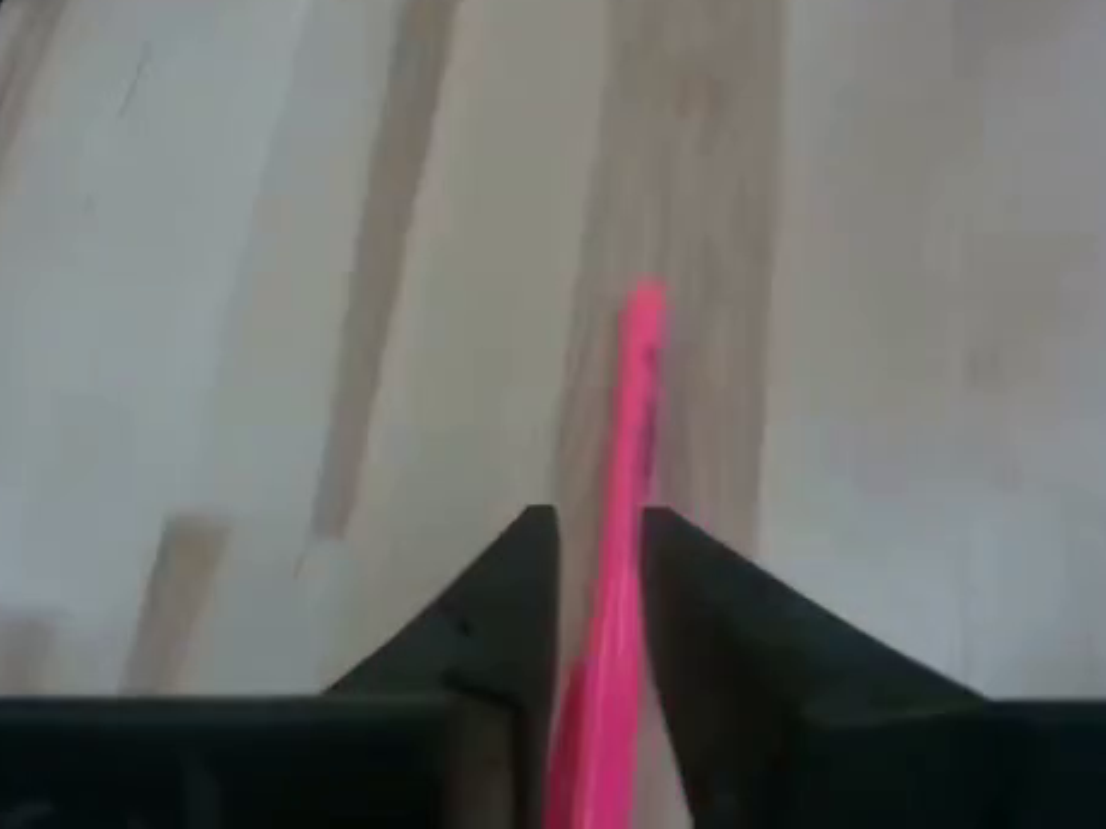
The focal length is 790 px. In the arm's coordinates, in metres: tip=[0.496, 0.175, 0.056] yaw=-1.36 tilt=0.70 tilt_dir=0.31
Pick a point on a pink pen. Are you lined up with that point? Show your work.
Pink pen: pixel (611, 529)
Going straight down, the gripper lands at: (599, 584)
Error right in the image ~ 0.003 m
Error up in the image ~ 0.012 m
Image right, in the arm's axes = (cos(yaw), sin(yaw)) = (cos(-1.36), sin(-1.36)) = (0.209, -0.978)
Image up, in the arm's axes = (-sin(yaw), cos(yaw)) = (0.978, 0.209)
Move = error right * image right + error up * image up = 0.003 * (0.209, -0.978) + 0.012 * (0.978, 0.209) = (0.012, 0.000) m
New position = tip + move = (0.496, 0.175) + (0.012, 0.000) = (0.508, 0.175) m
Distance to move = sqrt(0.012**2 + 0.000**2) = 0.012 m
Lined up (within 0.02 m)? 0.012 < 0.02, so yes
